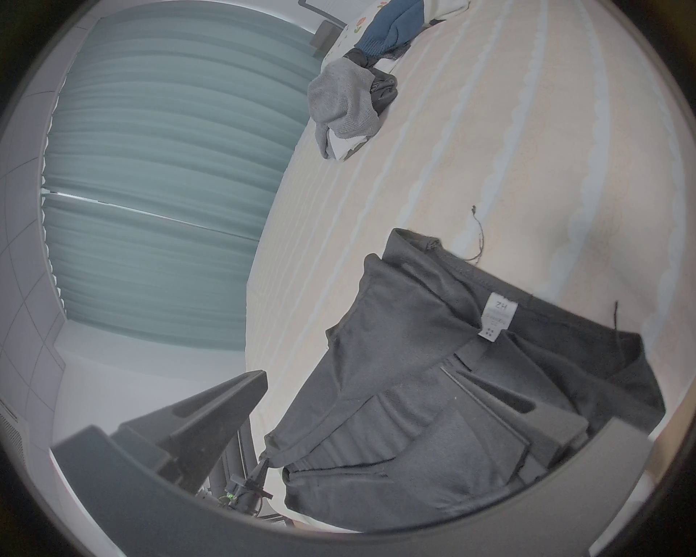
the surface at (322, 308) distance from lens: 12 in
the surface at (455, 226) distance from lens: 6 in
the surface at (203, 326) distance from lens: 70 in
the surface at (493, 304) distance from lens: 4 in
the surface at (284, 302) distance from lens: 19 in
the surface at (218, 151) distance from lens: 39 in
